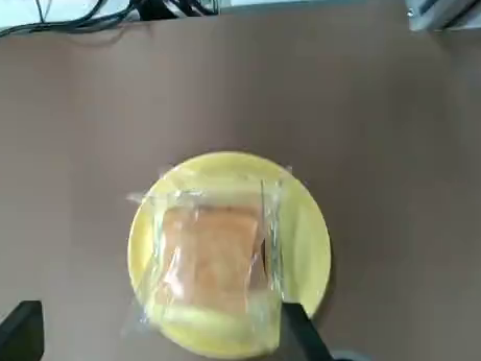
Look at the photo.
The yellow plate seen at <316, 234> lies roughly 25.3 centimeters from the fingertips.
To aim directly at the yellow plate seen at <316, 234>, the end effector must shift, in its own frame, down.
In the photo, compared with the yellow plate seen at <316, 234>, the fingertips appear lower.
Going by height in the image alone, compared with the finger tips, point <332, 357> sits lower.
